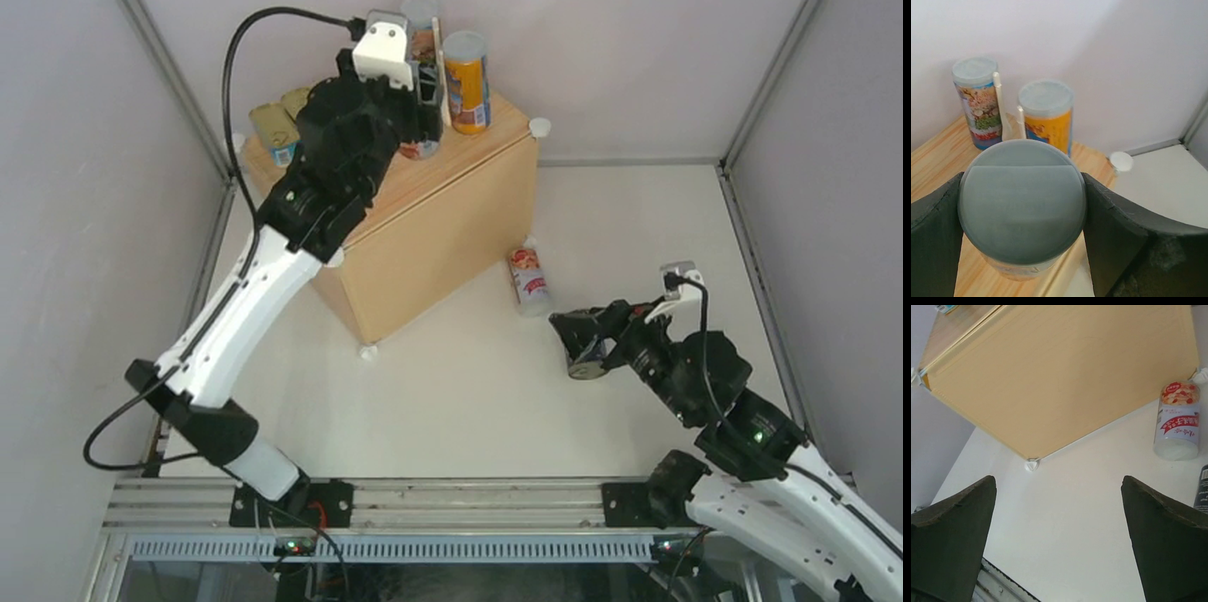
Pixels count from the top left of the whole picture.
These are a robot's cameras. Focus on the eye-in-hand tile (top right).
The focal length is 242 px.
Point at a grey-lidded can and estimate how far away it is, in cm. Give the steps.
Pixel: (1022, 213)
Endpoints: (977, 249), (1068, 156)
Size in pixels = √((1068 − 977)² + (249 − 156)²) = 130 px
True size ≈ 6.4 cm
Depth = focal length × true size ÷ size in pixels = 242 × 6.4 ÷ 130 = 11.9 cm
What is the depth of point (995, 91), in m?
0.335
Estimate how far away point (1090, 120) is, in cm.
66.7
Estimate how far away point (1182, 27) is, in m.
0.537
